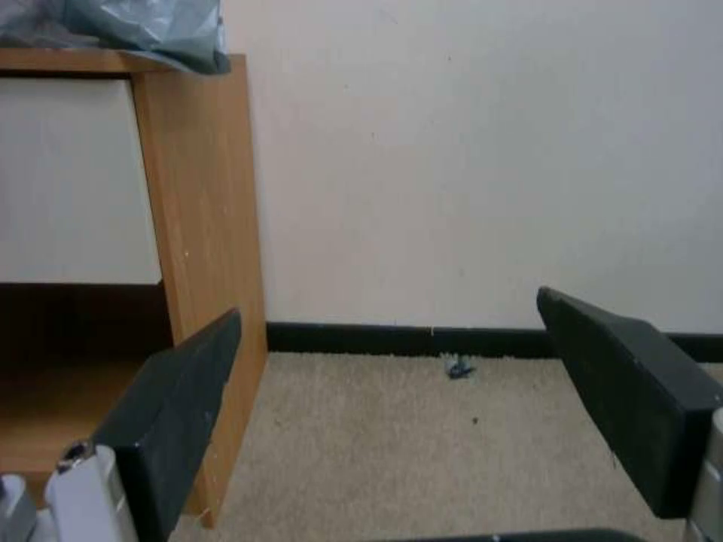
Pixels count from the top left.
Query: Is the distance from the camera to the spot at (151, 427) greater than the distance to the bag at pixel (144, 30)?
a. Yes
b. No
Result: b
